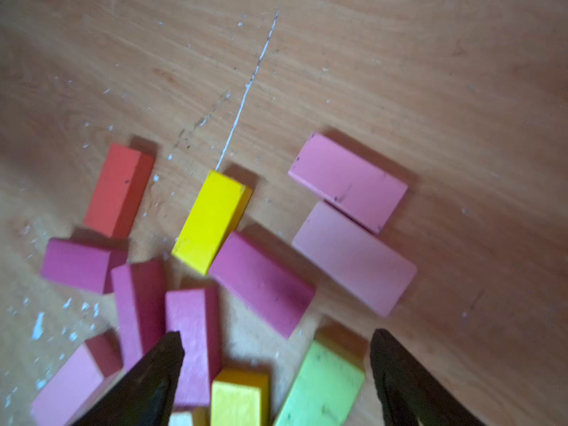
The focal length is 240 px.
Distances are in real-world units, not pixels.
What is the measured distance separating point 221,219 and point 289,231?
4.4 centimetres

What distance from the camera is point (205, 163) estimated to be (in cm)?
17.7

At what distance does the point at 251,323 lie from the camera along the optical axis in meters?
0.154

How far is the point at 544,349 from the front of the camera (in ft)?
0.398

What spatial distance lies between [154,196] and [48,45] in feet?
0.709

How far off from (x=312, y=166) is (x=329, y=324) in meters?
0.088

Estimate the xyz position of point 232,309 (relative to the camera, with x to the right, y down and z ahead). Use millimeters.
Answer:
(-34, 59, 158)

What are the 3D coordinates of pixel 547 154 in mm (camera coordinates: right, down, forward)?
(140, -29, 130)

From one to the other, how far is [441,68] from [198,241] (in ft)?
0.598

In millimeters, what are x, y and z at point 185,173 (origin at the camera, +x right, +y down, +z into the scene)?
(-75, -28, 180)

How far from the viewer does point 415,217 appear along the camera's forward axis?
14.2 cm

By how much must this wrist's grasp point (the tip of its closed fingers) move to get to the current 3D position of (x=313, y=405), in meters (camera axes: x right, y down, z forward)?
(0.018, 0.046, 0.033)

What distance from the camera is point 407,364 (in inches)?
3.01

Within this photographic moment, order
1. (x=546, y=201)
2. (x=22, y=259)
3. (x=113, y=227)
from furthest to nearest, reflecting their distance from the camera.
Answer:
(x=22, y=259)
(x=113, y=227)
(x=546, y=201)

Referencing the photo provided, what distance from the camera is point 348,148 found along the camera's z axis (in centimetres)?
15.5

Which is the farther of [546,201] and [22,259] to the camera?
[22,259]

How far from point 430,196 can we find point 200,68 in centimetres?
18.9

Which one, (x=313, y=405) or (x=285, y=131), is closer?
(x=313, y=405)

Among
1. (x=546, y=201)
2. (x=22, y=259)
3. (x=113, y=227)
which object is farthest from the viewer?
(x=22, y=259)

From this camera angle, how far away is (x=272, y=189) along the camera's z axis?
16.3 centimetres

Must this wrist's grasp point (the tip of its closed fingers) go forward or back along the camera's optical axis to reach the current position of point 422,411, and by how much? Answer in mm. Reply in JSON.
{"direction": "back", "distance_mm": 30}

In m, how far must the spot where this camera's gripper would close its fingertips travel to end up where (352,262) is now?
0.060

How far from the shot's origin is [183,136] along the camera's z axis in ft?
0.607

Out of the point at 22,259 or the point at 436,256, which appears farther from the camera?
the point at 22,259

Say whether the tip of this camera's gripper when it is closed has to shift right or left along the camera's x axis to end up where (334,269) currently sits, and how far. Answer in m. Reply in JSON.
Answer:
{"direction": "right", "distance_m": 0.030}

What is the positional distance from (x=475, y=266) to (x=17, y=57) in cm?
45.2

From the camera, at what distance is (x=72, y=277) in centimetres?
17.5
